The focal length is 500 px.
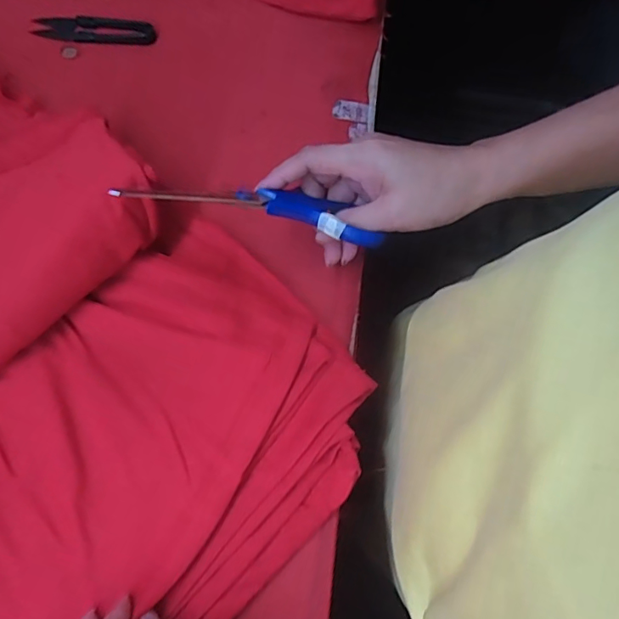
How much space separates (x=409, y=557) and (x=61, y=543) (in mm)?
211

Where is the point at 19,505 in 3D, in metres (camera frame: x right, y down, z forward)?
(-0.178, 0.120, 0.306)

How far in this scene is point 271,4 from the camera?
0.450 meters

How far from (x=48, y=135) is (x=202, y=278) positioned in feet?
0.479

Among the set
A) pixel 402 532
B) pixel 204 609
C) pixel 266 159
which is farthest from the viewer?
pixel 266 159

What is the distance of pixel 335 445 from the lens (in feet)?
1.129

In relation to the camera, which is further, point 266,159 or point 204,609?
point 266,159

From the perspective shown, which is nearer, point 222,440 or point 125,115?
point 222,440

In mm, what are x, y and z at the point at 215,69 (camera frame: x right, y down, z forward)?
(-82, -210, 434)

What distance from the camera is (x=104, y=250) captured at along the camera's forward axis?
31.4 cm

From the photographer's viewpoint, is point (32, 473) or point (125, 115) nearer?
point (32, 473)

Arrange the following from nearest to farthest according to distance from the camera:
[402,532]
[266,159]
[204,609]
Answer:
[402,532], [204,609], [266,159]

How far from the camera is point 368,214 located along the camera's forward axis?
324mm

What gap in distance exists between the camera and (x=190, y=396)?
335mm

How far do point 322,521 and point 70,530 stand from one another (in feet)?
0.529

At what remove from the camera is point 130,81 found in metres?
0.424

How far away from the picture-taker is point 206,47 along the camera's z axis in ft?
1.429

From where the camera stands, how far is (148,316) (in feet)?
1.103

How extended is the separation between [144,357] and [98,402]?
0.040 metres

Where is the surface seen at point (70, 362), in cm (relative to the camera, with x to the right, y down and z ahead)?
(-15.5, 3.4, 32.3)

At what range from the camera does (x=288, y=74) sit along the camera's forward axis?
1.438 feet

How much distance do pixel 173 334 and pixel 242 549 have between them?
0.148 metres

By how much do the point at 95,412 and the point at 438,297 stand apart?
0.231 meters
